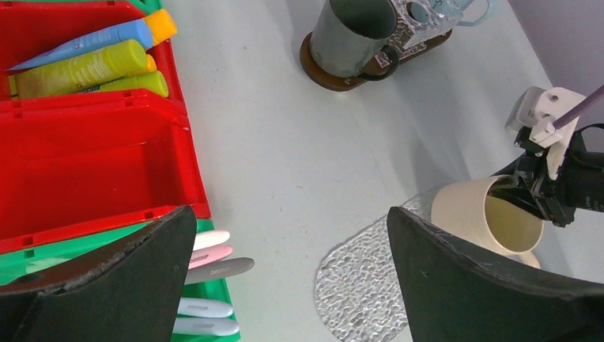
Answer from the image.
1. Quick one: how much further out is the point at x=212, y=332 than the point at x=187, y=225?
15.3 cm
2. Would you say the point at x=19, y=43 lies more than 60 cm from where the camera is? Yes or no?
no
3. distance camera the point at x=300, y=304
37.4 cm
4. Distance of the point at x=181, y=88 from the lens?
42.4 cm
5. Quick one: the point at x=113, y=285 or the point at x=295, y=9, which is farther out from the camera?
the point at x=295, y=9
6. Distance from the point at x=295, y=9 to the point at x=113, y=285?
52.6 cm
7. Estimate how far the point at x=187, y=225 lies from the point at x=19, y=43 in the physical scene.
36.1 cm
